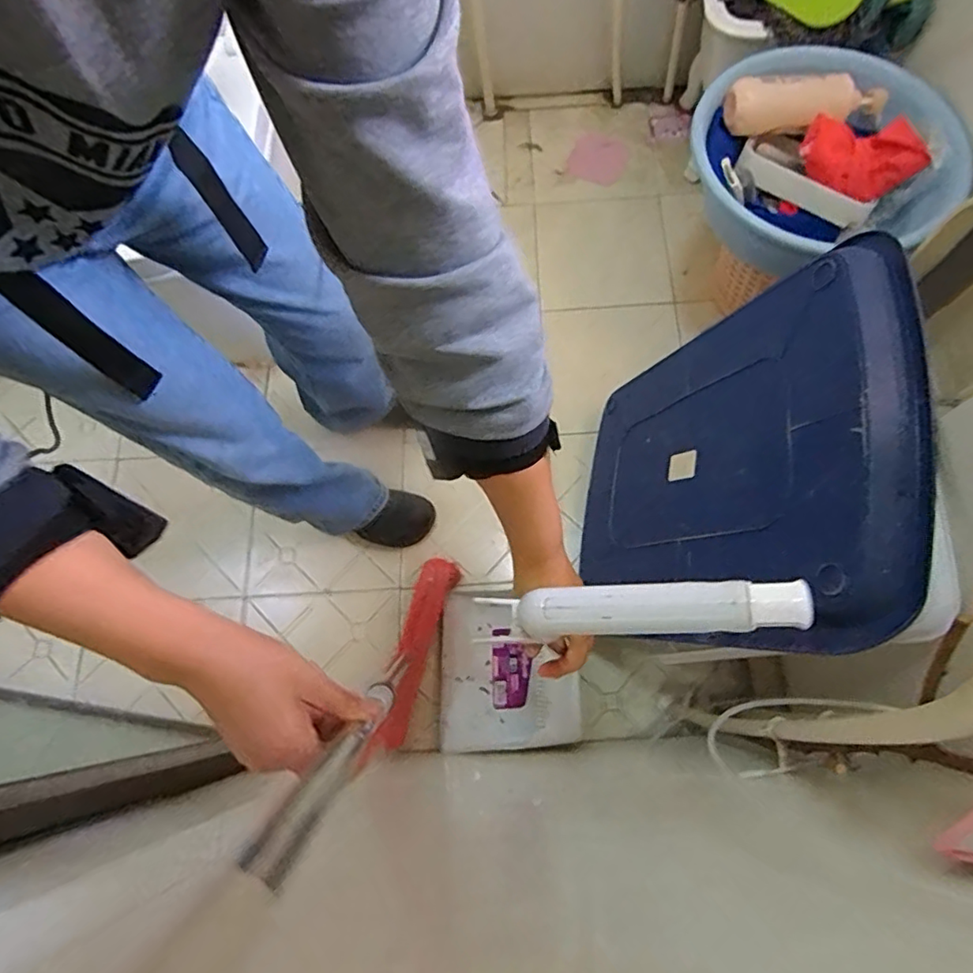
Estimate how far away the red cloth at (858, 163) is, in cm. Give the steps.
Edge pixels: (800, 158), (931, 159)
True size ≈ 24.6 cm
Apparent size = √((931 - 800)² + (159 - 158)²) = 131 px
Focal length ≈ 580 px
Distance = focal length · true size / apparent size = 580 · 24.6 / 131 = 108.9 cm
